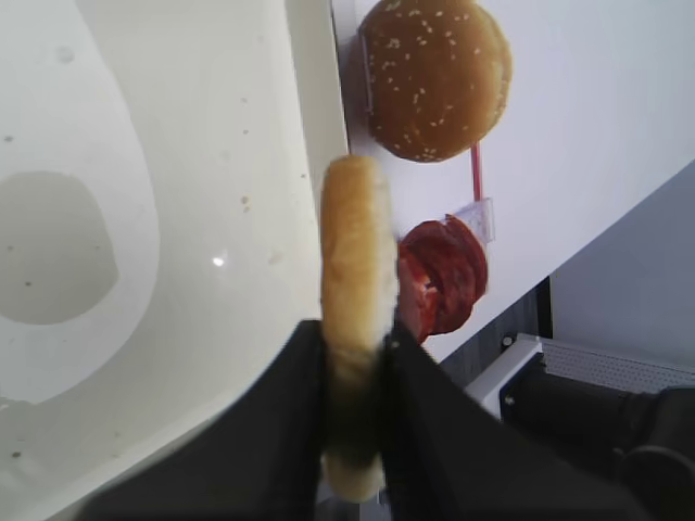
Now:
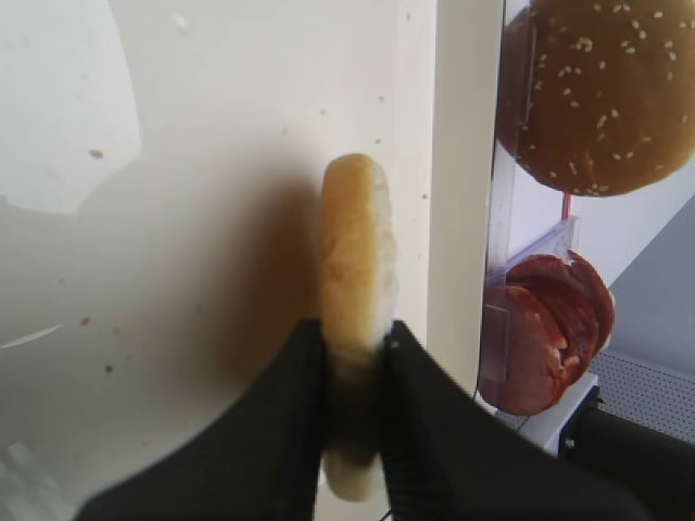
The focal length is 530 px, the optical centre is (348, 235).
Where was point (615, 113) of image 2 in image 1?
[422, 90]
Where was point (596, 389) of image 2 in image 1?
[539, 355]
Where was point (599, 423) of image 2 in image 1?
[538, 382]
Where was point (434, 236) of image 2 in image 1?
[318, 205]
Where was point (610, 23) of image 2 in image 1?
[408, 24]
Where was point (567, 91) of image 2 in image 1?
[390, 80]
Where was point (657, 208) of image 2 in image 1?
[608, 196]
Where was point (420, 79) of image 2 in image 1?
[281, 83]
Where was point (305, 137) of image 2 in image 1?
[174, 125]
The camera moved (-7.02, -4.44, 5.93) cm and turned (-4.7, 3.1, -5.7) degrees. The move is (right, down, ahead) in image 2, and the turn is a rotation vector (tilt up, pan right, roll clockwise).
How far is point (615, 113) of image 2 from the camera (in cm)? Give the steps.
Same point in image 1: (422, 90)
Lens distortion: small
With the camera's turn undone = (422, 90) rotated by (4.7, -3.1, 5.7) degrees = (411, 50)
Parallax in x = 411 - 615 = -204 px
Pixels from centre = 411 - 348 = 63 px
Depth = (focal length × move right - pixels from centre × move ahead) / parallax = (530 × (-7.02) - 63 × 5.93) / (-204) = (-3720.6 - 373.59) / (-204) = -4094.19 / (-204) = 20.1 cm
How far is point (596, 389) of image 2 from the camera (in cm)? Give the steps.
Same point in image 1: (539, 355)
Lens distortion: small
With the camera's turn undone = (539, 355) rotated by (4.7, -3.1, 5.7) degrees = (494, 325)
Parallax in x = 494 - 596 = -102 px
Pixels from centre = 494 - 348 = 146 px
Depth = (focal length × move right - pixels from centre × move ahead) / parallax = (530 × (-7.02) - 146 × 5.93) / (-102) = (-3720.6 - 865.78) / (-102) = -4586.38 / (-102) = 45.0 cm
